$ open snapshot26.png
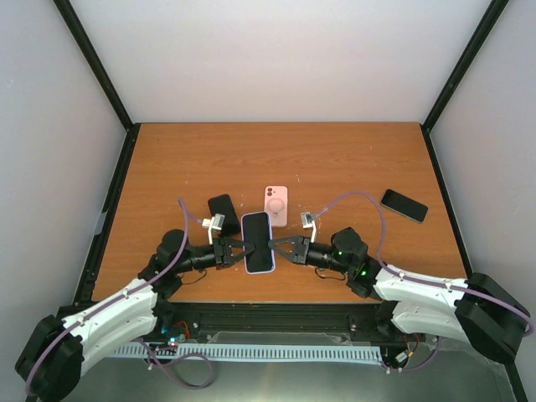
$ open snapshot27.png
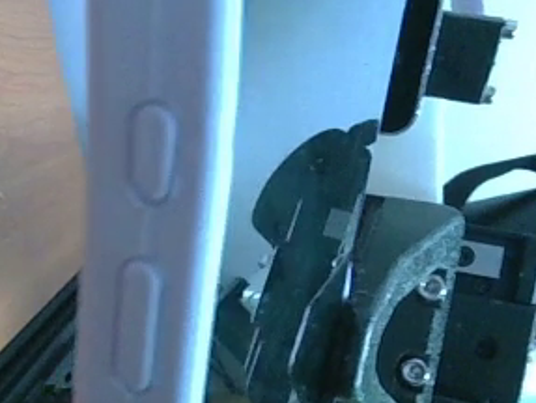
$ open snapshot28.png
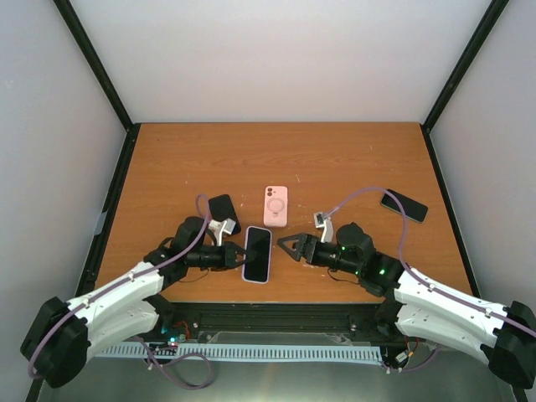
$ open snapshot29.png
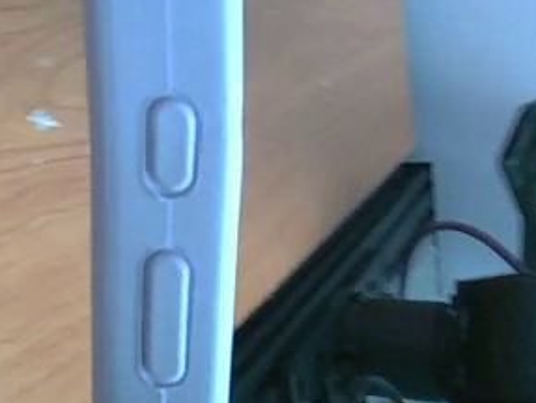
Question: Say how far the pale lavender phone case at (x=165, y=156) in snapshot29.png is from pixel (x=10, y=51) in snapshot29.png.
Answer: 7.4 inches.

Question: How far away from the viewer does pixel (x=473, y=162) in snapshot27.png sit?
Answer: 29.8 inches.

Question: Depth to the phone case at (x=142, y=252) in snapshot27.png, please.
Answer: 2.5 inches.

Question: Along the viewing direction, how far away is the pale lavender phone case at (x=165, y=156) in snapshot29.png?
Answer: 2.1 inches.

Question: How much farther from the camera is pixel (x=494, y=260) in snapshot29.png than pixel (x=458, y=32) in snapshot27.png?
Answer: 21.9 inches.

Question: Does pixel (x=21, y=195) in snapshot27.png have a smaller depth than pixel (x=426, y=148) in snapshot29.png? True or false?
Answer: True.

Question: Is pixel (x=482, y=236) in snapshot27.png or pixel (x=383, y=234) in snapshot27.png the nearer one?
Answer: Pixel (x=383, y=234) in snapshot27.png.

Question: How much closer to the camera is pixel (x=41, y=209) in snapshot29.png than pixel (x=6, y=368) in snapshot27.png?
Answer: 8.6 inches.

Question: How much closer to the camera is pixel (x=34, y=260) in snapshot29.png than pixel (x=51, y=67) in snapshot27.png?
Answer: 17.1 inches.

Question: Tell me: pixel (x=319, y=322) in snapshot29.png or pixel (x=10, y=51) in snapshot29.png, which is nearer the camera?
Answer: Pixel (x=10, y=51) in snapshot29.png.

